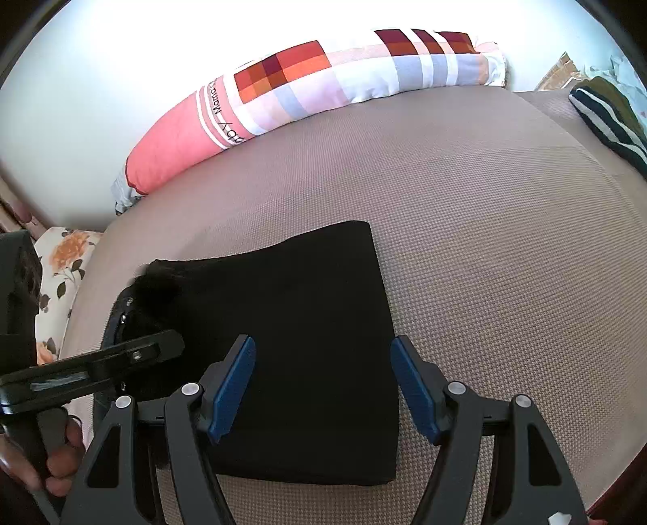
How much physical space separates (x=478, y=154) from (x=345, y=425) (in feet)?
1.001

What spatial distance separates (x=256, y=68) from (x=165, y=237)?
342 millimetres

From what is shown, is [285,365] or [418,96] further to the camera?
[418,96]

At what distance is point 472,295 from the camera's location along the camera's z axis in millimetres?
158

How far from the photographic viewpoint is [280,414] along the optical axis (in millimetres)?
153

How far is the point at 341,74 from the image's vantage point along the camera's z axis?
0.318m

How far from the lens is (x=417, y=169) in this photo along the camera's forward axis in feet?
0.800

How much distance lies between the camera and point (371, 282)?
184mm

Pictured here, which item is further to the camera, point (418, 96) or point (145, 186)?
point (145, 186)

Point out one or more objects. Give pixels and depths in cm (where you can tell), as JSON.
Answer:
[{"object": "floral cloth", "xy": [60, 266]}, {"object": "beige bed", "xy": [465, 226], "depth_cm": 18.9}, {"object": "striped garment", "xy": [606, 117]}]

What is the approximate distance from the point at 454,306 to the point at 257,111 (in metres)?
0.435

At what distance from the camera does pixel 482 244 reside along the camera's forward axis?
0.175 meters

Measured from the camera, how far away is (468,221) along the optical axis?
0.190 meters

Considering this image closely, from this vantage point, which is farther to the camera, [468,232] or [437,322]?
[468,232]

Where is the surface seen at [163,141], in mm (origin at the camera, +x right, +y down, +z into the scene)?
(-355, -296, 415)

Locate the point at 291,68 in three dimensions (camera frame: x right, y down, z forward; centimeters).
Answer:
(-5.2, -35.0, 31.4)

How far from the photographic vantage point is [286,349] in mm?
179

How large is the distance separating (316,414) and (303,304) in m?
0.084
